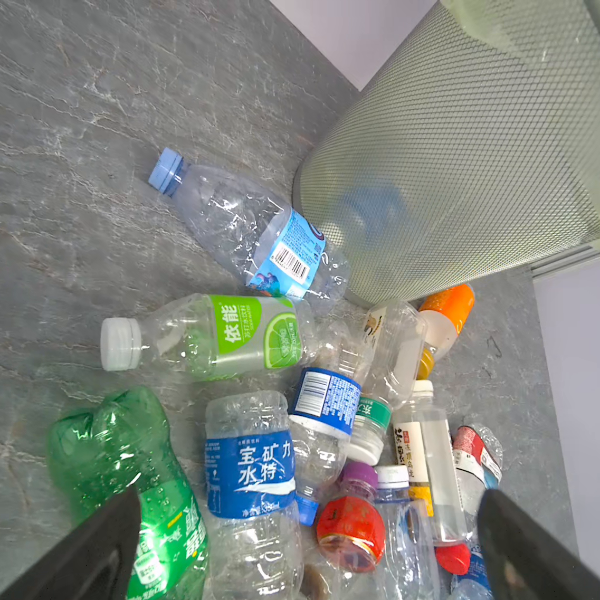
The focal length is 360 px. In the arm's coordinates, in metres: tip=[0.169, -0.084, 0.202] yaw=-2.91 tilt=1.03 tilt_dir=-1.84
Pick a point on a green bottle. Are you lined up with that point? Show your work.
Green bottle: pixel (108, 447)
Where the gripper would land, going straight down: (111, 488)
Offset right in the image ≈ -0.019 m
Offset up in the image ≈ 0.021 m
Image right, in the arm's axes = (cos(yaw), sin(yaw)) = (cos(-2.91), sin(-2.91)) = (-0.973, -0.230)
Image up, in the arm's axes = (-sin(yaw), cos(yaw)) = (0.230, -0.973)
Move = offset right * image right + offset up * image up = -0.019 * (-0.973, -0.230) + 0.021 * (0.230, -0.973) = (0.023, -0.016) m
Goal = tip + move = (0.169, -0.084) + (0.023, -0.016) = (0.192, -0.100) m
Length of the move = sqrt(0.023^2 + (-0.016)^2) = 0.028 m
Lined up (within 0.02 m)? 0.028 >= 0.02, so no
